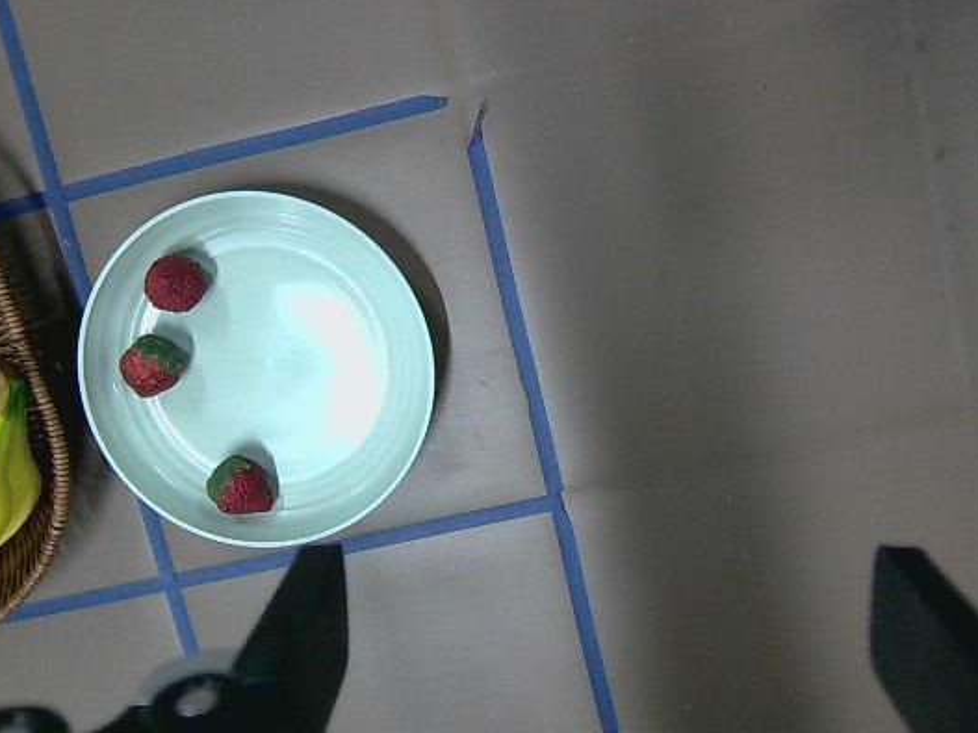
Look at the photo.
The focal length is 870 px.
How far forward along the approach axis does the strawberry seen at (240, 487) sit relative to the gripper's fingertips?
Answer:
290 mm
Relative to my fingertips, how far to the side is the strawberry seen at (240, 487)?
Answer:
left 177 mm
